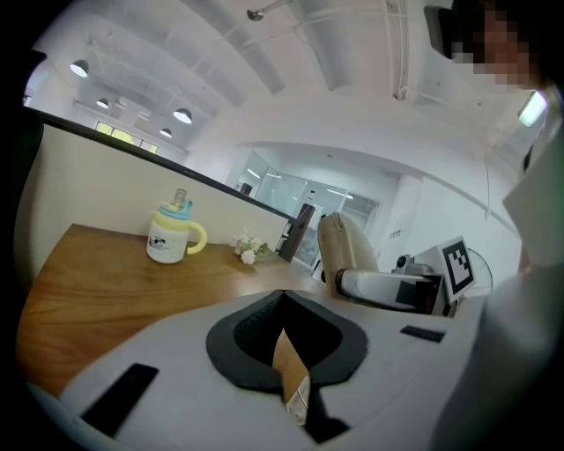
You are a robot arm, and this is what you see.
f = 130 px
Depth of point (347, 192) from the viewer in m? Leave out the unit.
3.24
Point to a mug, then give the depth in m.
(173, 235), 0.30 m
